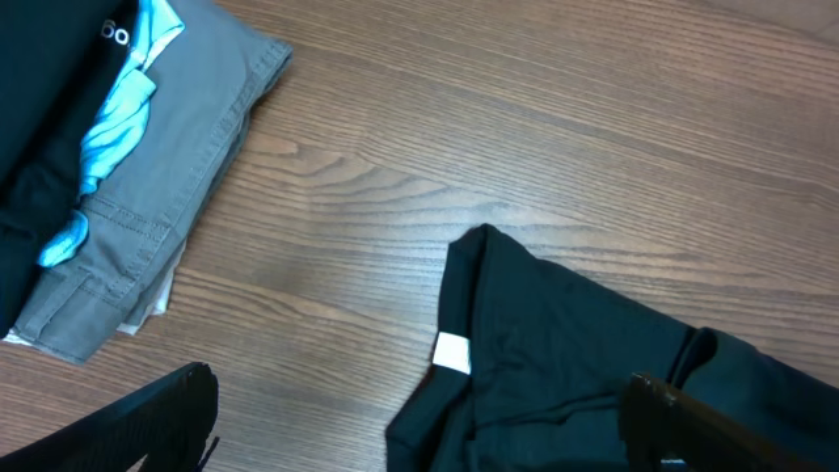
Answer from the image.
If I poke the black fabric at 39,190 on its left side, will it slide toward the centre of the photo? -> yes
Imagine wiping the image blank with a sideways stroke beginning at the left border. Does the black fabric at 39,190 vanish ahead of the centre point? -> yes
